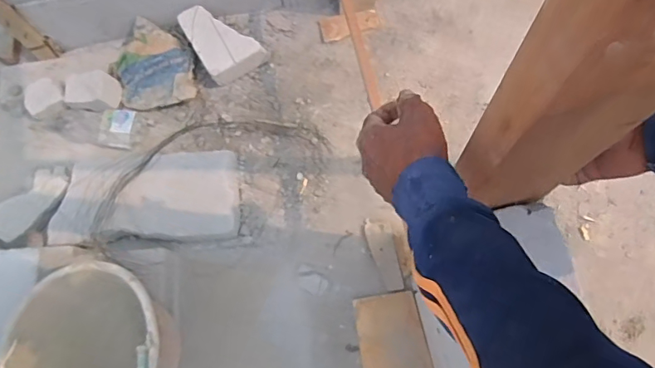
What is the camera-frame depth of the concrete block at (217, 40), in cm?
124.4
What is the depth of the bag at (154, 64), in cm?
125.7
